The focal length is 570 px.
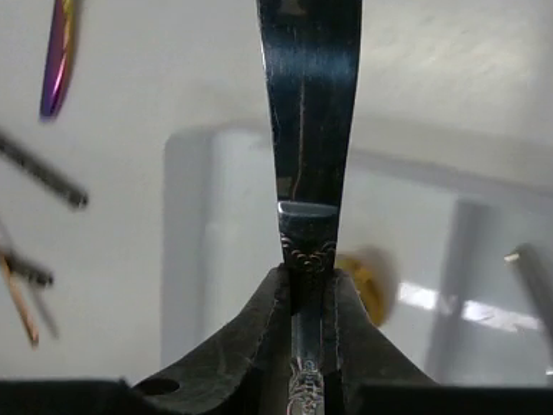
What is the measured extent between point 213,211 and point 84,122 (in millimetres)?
121

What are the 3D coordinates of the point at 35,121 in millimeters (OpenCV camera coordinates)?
(-173, -62, 425)

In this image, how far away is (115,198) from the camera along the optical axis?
395 mm

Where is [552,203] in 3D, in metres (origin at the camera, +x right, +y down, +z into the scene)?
(0.120, -0.002, 0.234)

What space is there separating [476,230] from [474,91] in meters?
0.064

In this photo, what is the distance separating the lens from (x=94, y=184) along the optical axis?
1.328 ft

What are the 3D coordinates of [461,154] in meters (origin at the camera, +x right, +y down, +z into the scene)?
(0.085, -0.024, 0.253)

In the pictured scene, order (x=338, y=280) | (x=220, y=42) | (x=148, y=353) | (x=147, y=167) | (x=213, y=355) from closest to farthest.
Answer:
(x=213, y=355), (x=338, y=280), (x=220, y=42), (x=147, y=167), (x=148, y=353)

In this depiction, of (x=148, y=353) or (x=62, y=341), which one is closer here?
(x=148, y=353)

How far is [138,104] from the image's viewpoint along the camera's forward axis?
36.3 cm

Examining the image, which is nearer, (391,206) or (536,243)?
(536,243)

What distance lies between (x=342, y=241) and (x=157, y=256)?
14.4cm

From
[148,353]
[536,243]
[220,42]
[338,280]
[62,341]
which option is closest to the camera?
[338,280]

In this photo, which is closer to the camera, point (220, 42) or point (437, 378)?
point (437, 378)

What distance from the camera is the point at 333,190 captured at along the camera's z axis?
0.120 meters

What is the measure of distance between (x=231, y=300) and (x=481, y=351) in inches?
6.08

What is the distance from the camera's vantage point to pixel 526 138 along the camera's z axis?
0.773 feet

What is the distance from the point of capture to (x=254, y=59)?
30.6cm

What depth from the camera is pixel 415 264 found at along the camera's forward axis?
10.90 inches

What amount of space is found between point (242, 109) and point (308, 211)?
0.670ft

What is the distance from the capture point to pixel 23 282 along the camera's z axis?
18.98 inches

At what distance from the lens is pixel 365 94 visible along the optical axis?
0.275 m

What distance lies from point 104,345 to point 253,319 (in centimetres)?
37.0
